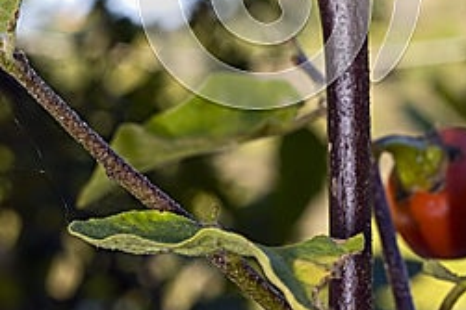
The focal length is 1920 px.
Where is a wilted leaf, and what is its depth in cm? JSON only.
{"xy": [210, 240], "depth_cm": 44.2}
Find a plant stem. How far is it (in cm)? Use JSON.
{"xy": [342, 88], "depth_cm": 47.5}
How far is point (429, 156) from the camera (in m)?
0.65
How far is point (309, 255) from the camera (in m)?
0.45
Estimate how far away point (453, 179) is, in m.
0.64
